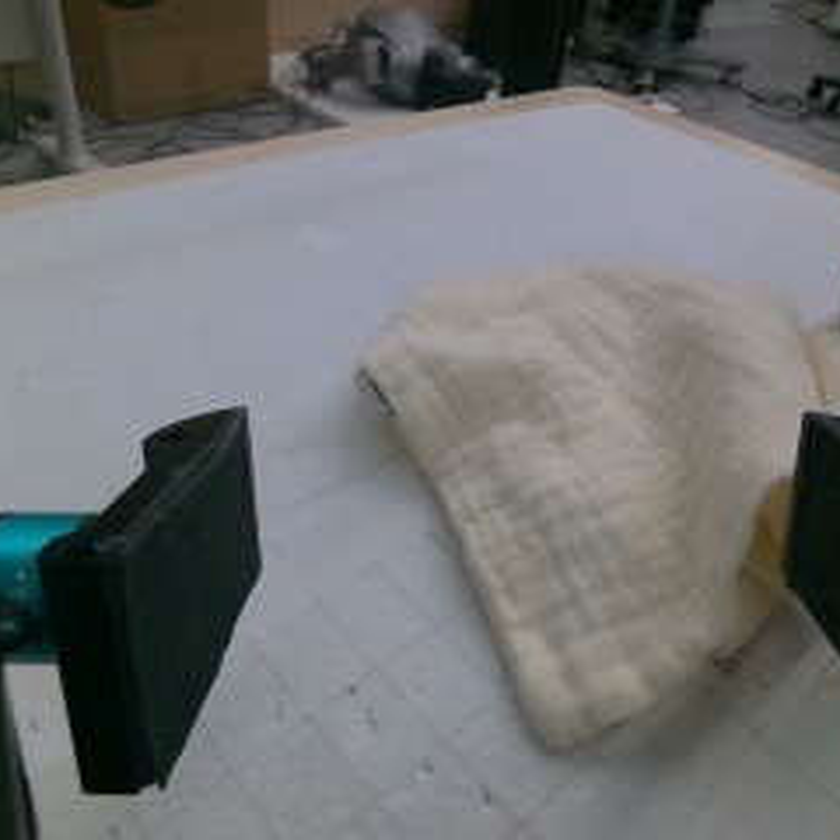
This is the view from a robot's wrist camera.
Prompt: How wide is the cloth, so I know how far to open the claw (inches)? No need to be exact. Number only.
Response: 4

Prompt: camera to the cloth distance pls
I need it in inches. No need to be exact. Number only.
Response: 8

